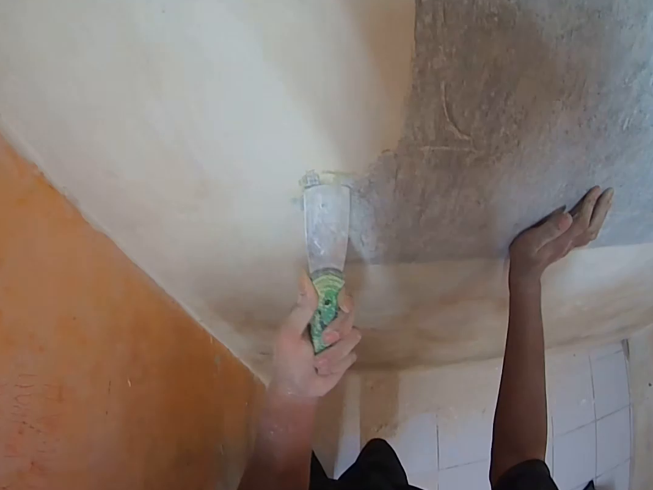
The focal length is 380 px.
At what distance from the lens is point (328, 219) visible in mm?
333

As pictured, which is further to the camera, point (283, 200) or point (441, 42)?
point (283, 200)

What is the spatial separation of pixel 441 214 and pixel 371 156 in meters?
0.12

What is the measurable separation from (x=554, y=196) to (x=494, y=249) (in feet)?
0.41

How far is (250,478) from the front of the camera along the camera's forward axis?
1.226 ft

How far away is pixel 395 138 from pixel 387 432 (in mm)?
1463

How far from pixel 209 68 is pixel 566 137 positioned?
297 mm

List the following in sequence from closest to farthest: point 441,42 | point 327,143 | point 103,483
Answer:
point 441,42 < point 327,143 < point 103,483

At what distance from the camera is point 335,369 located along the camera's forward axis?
0.35 meters

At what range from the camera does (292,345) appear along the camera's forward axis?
1.099 feet

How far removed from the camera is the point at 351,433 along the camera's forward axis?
4.536 ft

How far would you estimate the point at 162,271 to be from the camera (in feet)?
1.56

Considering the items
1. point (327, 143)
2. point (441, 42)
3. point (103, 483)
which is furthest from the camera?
point (103, 483)

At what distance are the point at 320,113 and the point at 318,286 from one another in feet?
0.51

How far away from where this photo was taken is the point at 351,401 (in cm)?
147.5

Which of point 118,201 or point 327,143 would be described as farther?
point 118,201

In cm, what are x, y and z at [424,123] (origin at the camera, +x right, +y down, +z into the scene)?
(7.6, -8.8, 26.3)

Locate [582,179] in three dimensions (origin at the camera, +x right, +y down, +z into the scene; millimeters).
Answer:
(282, -66, 332)

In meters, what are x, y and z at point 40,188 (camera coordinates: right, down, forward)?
(-0.242, -0.051, 0.253)

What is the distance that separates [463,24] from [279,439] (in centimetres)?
40.1

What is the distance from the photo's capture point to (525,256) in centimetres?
42.6

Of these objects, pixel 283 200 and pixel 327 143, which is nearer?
pixel 327 143

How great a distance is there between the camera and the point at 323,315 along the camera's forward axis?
345 mm
